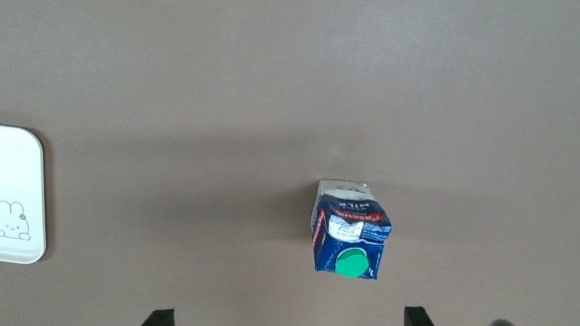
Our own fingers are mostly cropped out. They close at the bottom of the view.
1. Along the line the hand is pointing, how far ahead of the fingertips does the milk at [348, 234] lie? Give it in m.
~0.221 metres
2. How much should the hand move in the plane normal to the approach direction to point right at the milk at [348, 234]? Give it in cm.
4.6 centimetres right / 2.7 centimetres down
